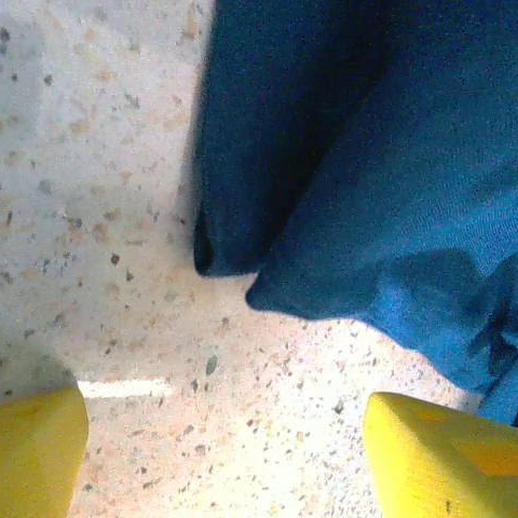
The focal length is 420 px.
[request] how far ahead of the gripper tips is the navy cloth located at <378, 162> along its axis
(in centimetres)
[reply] About 2.3 centimetres along the axis.
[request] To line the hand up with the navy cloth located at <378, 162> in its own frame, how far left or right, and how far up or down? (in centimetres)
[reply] Move 3.3 centimetres to the right and 5.0 centimetres up.
